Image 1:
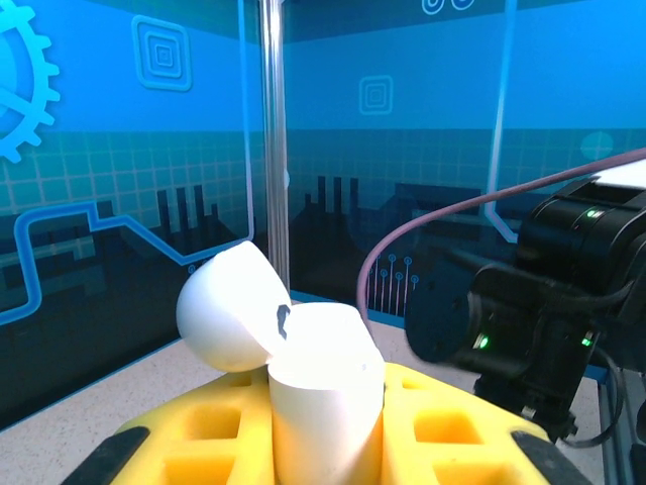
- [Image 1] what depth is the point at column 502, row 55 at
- roughly 67.5 centimetres
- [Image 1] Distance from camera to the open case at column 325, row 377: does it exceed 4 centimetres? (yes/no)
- yes
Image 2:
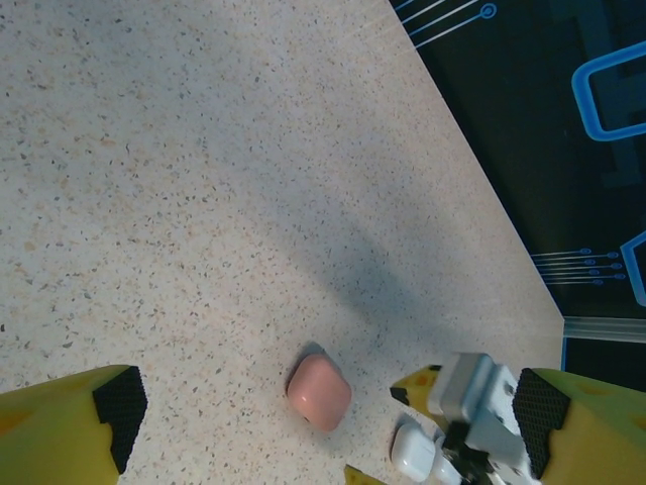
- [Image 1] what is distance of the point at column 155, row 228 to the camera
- roughly 73.6 centimetres
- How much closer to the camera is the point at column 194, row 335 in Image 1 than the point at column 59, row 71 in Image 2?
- 13.9 centimetres
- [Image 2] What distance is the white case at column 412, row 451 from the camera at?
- roughly 37.9 centimetres
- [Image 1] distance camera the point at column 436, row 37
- roughly 72.4 centimetres
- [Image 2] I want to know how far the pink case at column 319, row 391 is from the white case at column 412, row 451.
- roughly 15.1 centimetres
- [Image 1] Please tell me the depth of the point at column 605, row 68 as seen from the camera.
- roughly 60.7 centimetres
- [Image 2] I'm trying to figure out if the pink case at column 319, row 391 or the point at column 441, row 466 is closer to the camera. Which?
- the pink case at column 319, row 391
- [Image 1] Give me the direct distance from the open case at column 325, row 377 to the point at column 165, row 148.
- roughly 75.5 centimetres
